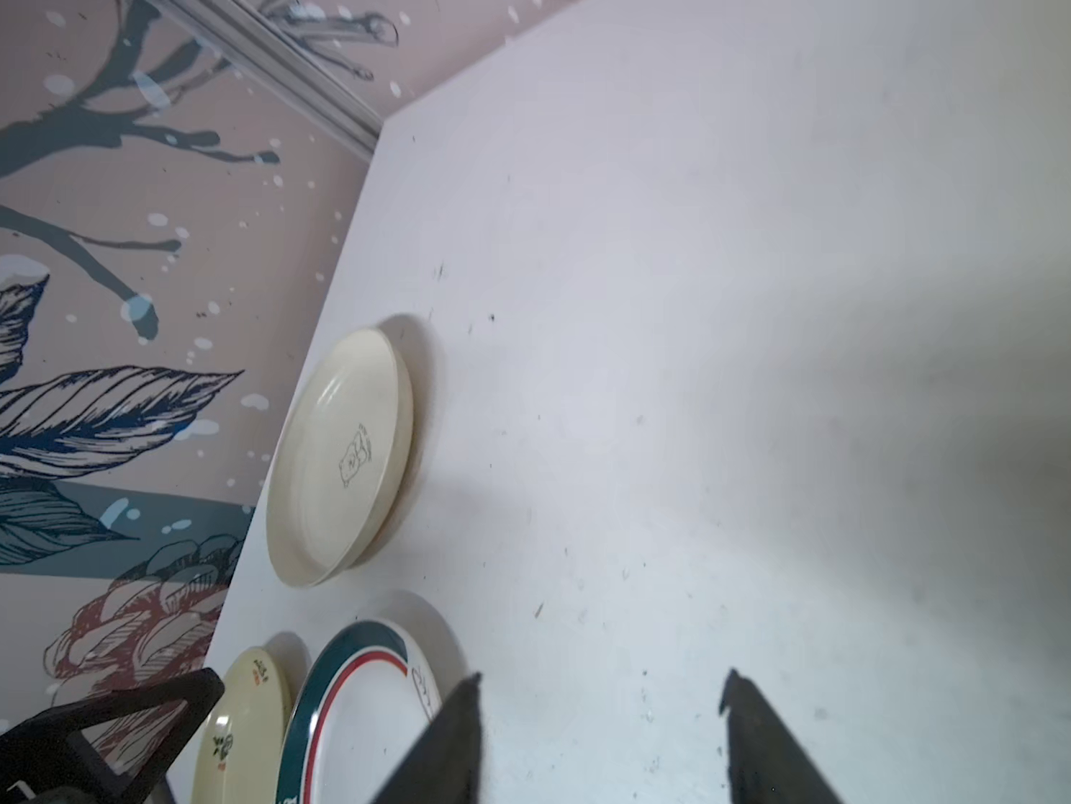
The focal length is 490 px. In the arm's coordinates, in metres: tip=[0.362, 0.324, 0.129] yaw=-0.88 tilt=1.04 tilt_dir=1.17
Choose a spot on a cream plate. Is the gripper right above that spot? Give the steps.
Cream plate: pixel (345, 439)
Spot straight below the gripper: (788, 677)
Offset right in the image ≈ -0.354 m
Offset up in the image ≈ 0.167 m
Image right, in the arm's axes = (cos(yaw), sin(yaw)) = (cos(-0.88), sin(-0.88)) = (0.637, -0.771)
Image up, in the arm's axes = (-sin(yaw), cos(yaw)) = (0.771, 0.637)
Move = offset right * image right + offset up * image up = -0.354 * (0.637, -0.771) + 0.167 * (0.771, 0.637) = (-0.097, 0.379) m
New position = tip + move = (0.362, 0.324) + (-0.097, 0.379) = (0.265, 0.703) m
Distance to move = sqrt((-0.097)^2 + 0.379^2) = 0.391 m
Lined up (within 0.02 m)? 0.391 >= 0.02, so no
